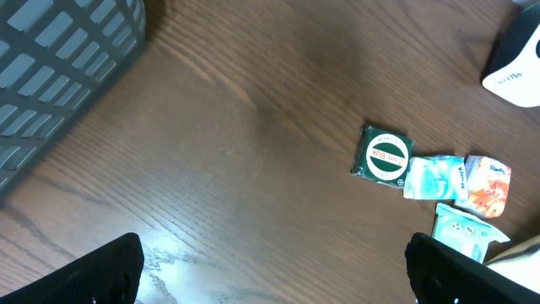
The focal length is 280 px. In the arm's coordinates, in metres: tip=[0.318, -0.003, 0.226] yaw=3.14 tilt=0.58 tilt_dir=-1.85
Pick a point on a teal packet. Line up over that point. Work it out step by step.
Teal packet: pixel (461, 231)
Spot straight below the gripper: (236, 200)
Offset right in the image: about 0.285 m
Offset up in the image: about -0.040 m
Image right, in the arm's axes = (cos(yaw), sin(yaw)) = (cos(3.14), sin(3.14)) = (-1.000, 0.002)
Image up, in the arm's axes = (-sin(yaw), cos(yaw)) = (-0.002, -1.000)
Move = offset right * image right + offset up * image up = 0.285 * (-1.000, 0.002) + (-0.040) * (-0.002, -1.000) = (-0.285, 0.041) m
Target = tip + move = (0.318, -0.003) + (-0.285, 0.041) = (0.033, 0.038) m
Length of the move = sqrt((-0.285)^2 + 0.041^2) = 0.288 m
Already lined up (within 0.02 m)? 0.288 >= 0.02, so no
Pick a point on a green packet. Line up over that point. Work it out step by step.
Green packet: pixel (383, 152)
Spot straight below the gripper: (236, 200)
Offset right in the image: about 0.174 m
Offset up in the image: about 0.059 m
Image right, in the arm's axes = (cos(yaw), sin(yaw)) = (cos(3.14), sin(3.14)) = (-1.000, 0.002)
Image up, in the arm's axes = (-sin(yaw), cos(yaw)) = (-0.002, -1.000)
Move = offset right * image right + offset up * image up = 0.174 * (-1.000, 0.002) + 0.059 * (-0.002, -1.000) = (-0.174, -0.059) m
Target = tip + move = (0.318, -0.003) + (-0.174, -0.059) = (0.144, -0.062) m
Length of the move = sqrt((-0.174)^2 + (-0.059)^2) = 0.184 m
Already lined up (within 0.02 m)? 0.184 >= 0.02, so no
